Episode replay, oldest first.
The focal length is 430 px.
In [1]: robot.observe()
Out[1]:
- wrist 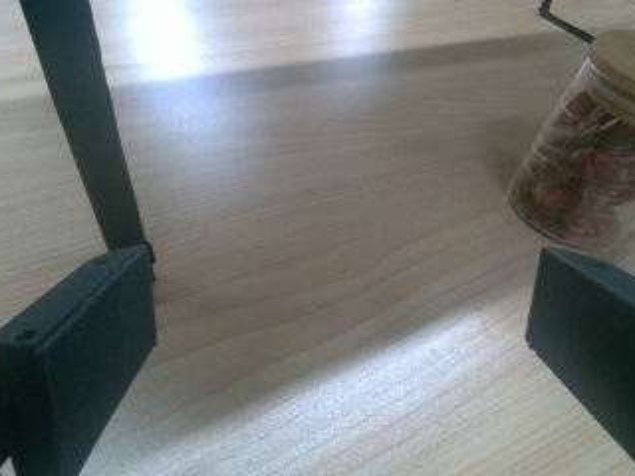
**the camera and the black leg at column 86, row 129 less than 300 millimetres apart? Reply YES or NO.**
YES

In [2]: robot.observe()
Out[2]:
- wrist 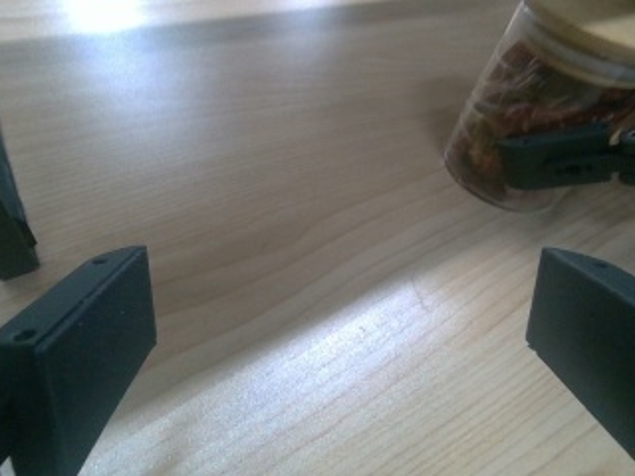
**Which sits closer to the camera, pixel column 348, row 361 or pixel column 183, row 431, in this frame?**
pixel column 183, row 431

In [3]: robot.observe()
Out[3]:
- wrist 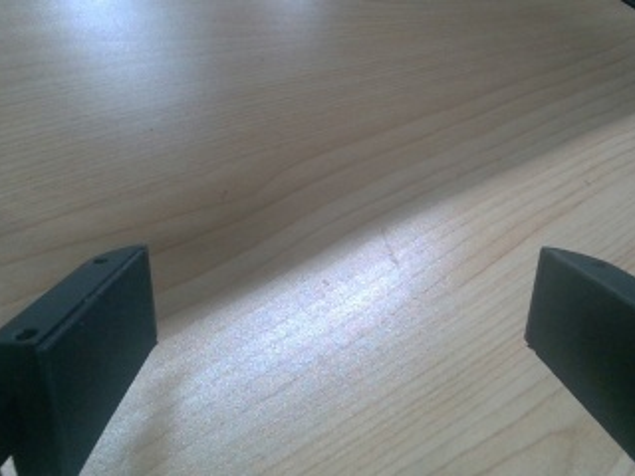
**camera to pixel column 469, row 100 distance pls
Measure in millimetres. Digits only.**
225

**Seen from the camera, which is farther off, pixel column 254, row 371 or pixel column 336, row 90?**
pixel column 336, row 90

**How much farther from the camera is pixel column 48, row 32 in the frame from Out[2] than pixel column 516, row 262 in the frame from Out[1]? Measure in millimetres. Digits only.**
55

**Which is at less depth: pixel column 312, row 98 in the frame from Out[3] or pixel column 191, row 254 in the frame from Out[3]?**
pixel column 191, row 254 in the frame from Out[3]

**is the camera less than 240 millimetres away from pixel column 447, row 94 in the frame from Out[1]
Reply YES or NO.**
NO

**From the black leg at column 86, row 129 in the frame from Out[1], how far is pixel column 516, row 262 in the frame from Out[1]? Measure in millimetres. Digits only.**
181

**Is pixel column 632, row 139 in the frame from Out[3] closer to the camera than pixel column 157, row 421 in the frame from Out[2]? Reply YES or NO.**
NO

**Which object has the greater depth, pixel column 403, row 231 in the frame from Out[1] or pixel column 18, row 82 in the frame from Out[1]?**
pixel column 18, row 82 in the frame from Out[1]

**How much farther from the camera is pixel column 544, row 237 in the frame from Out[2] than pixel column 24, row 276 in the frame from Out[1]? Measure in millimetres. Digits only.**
50

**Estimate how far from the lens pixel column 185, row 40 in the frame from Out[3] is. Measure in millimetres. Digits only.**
211

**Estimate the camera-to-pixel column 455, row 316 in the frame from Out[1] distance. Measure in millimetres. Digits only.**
174

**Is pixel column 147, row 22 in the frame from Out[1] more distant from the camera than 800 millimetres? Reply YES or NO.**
NO

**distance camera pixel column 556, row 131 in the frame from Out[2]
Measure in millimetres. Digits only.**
186

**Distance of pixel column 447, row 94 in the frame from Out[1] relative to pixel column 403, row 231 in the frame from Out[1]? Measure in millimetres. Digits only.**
157

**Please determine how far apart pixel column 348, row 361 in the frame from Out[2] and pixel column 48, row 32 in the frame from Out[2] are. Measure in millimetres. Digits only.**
266

